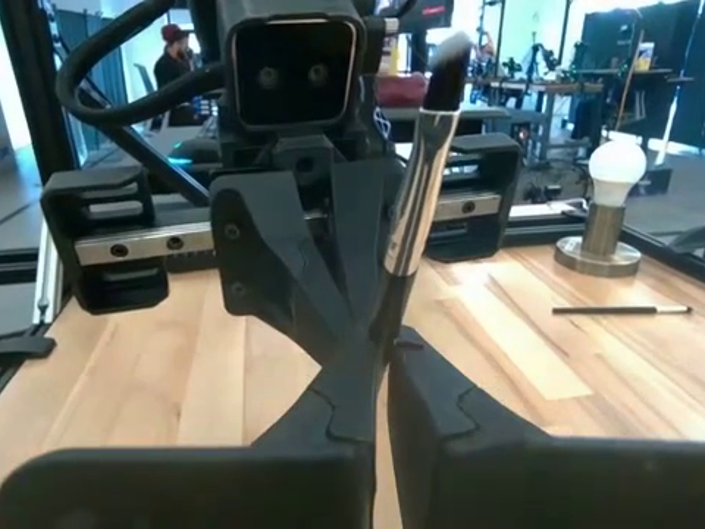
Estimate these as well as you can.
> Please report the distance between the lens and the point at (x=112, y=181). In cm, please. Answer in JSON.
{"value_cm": 15.5}
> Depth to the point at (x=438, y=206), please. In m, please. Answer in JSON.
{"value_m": 0.195}
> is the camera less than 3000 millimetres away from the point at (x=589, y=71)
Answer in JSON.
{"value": false}
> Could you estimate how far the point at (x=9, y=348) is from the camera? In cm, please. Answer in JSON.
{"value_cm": 41.0}
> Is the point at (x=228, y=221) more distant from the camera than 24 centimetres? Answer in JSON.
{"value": false}
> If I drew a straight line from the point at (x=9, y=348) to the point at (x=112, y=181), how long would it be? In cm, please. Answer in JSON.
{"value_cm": 35.7}
